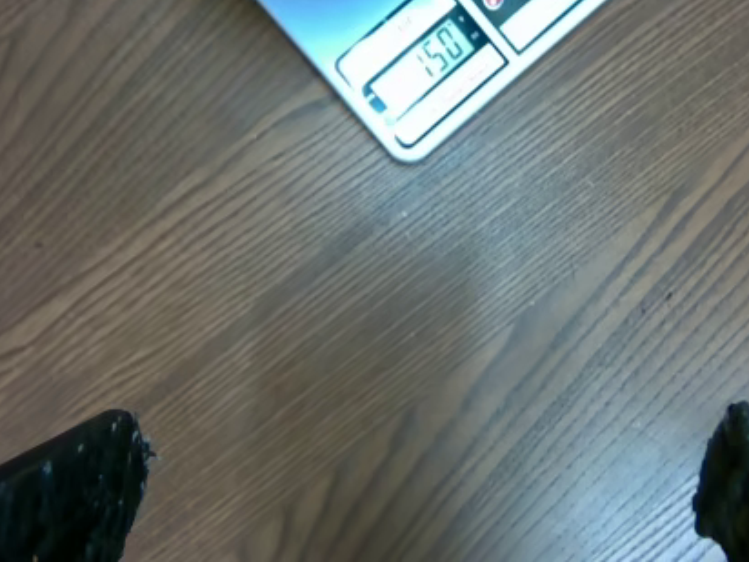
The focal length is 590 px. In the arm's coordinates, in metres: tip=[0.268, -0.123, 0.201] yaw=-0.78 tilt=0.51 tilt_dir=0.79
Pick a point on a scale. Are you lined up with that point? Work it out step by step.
Scale: at (475, 19)
Spot straight below the gripper: (430, 322)
Error right in the image ≈ 0.020 m
Error up in the image ≈ 0.151 m
Image right, in the arm's axes = (cos(yaw), sin(yaw)) = (cos(-0.78), sin(-0.78)) = (0.711, -0.703)
Image up, in the arm's axes = (-sin(yaw), cos(yaw)) = (0.703, 0.711)
Move = error right × image right + error up × image up = 0.020 × (0.711, -0.703) + 0.151 × (0.703, 0.711) = (0.120, 0.093) m
Goal = tip + move = (0.268, -0.123) + (0.120, 0.093) = (0.388, -0.030) m
Distance to move = √(0.120² + 0.093²) = 0.152 m
Lined up (within 0.02 m)? 0.152 ≥ 0.02, so no
